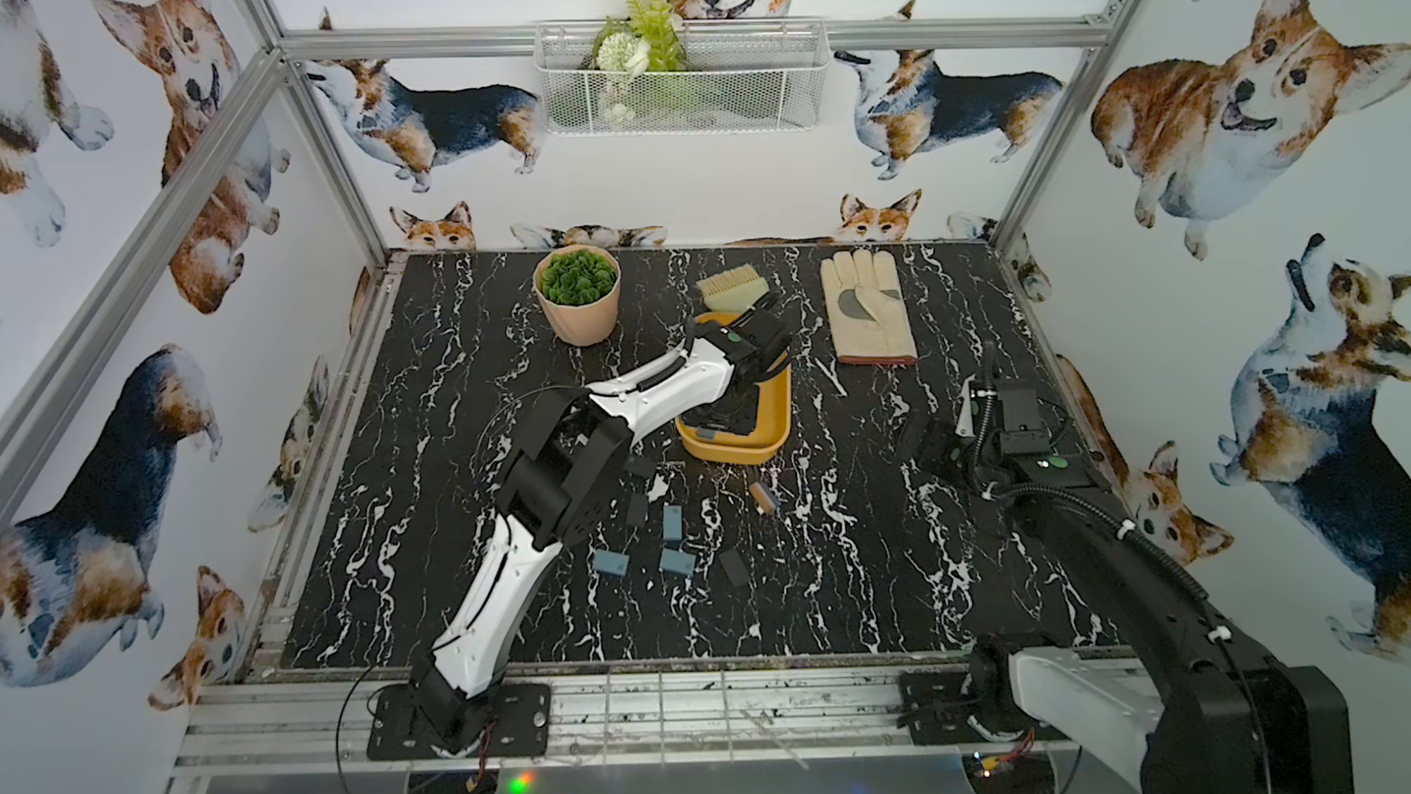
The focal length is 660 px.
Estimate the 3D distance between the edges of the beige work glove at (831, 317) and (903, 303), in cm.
12.9
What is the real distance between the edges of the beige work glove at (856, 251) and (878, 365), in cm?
23.9
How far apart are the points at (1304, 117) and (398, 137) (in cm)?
118.4
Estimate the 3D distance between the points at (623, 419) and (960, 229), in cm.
94.7
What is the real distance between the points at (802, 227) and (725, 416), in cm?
53.7
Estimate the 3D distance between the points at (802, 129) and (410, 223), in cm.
73.4
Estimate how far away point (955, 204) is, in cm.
122.6
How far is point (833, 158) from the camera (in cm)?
113.7
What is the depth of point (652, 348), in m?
1.094
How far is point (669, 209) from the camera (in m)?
1.235
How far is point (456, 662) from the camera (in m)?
0.638
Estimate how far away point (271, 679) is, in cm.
80.5
